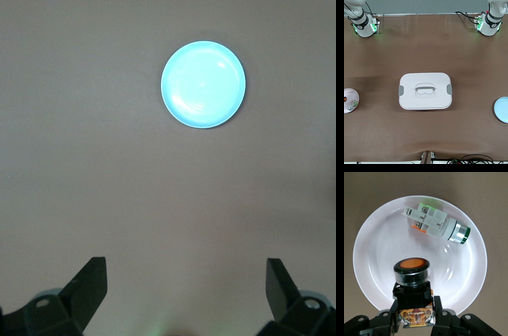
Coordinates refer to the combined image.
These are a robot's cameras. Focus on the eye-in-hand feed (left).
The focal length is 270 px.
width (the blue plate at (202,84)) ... 187 mm.
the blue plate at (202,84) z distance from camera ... 600 mm.
